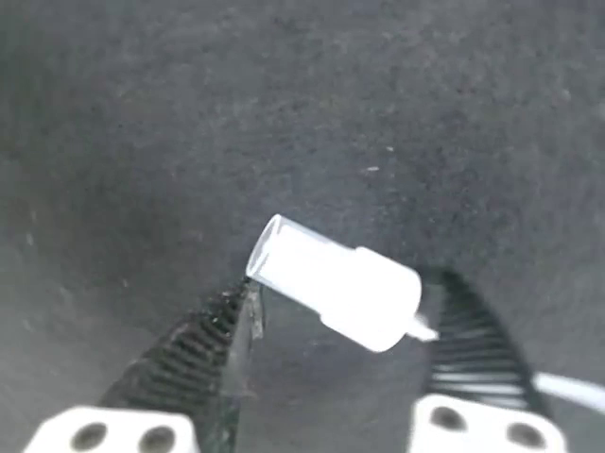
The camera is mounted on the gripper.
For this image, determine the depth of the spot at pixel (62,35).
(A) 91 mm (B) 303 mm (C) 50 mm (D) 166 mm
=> A
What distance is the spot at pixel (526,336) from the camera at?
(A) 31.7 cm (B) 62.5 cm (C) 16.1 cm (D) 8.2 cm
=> C
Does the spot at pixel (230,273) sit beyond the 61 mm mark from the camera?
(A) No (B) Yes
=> B
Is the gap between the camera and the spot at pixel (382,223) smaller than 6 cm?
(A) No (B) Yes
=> A
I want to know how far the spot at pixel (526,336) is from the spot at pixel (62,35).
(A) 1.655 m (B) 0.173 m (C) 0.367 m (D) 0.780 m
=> B
